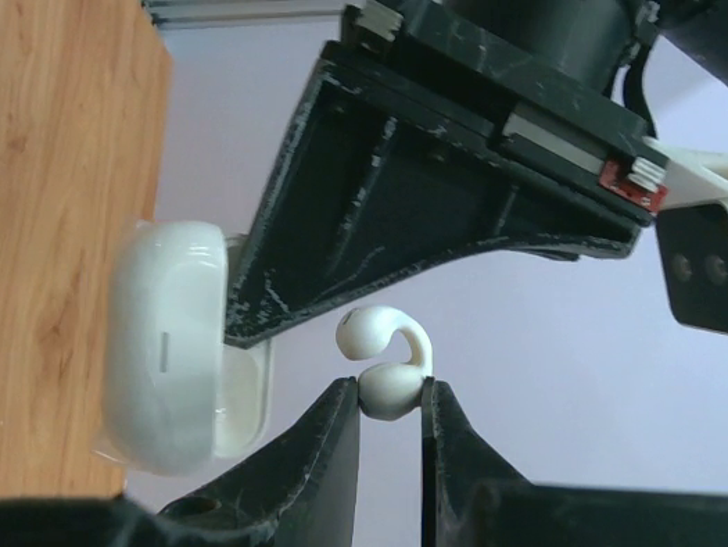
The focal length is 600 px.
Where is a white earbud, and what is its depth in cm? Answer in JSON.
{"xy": [391, 379], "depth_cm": 13.6}
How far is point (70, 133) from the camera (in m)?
0.56
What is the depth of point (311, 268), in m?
0.17
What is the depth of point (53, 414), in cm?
52.0
